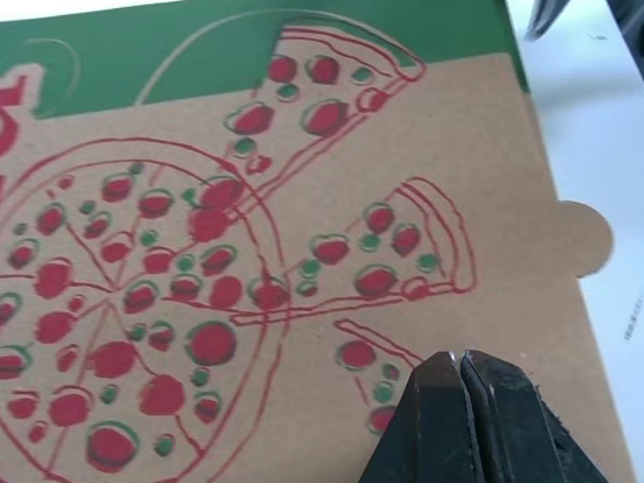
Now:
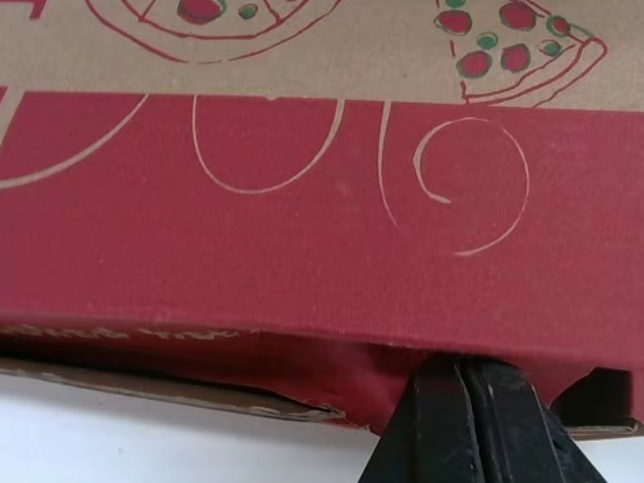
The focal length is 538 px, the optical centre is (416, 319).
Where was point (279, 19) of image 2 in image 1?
[200, 451]
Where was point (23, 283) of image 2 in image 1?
out of view
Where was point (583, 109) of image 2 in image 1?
out of view
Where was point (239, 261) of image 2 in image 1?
out of view
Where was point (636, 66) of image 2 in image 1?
hidden
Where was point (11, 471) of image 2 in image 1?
out of view
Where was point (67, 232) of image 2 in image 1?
out of view
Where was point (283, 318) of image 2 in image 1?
out of view
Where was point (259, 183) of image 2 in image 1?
out of view
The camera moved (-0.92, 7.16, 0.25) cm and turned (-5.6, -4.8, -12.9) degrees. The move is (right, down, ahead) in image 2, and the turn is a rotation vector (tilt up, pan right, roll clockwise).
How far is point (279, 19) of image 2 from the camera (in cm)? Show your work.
Same point in image 1: (200, 451)
Lens distortion: small
Corrected for the turn = (200, 451) rotated by (5.6, 4.8, 12.9) degrees = (236, 350)
Shift in y = 350 - 19 = 331 px
Pixels from centre = 350 - 319 = 31 px
Depth = (focal length * move down - pixels from centre * move ahead) / shift = (538 * 7.16 - 31 * 0.25) / 331 = (3852.08 - 7.75) / 331 = 3844.33 / 331 = 11.6 cm
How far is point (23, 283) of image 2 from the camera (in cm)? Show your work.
Same point in image 1: out of view, so can't triangulate
Depth ~ 9.5 cm
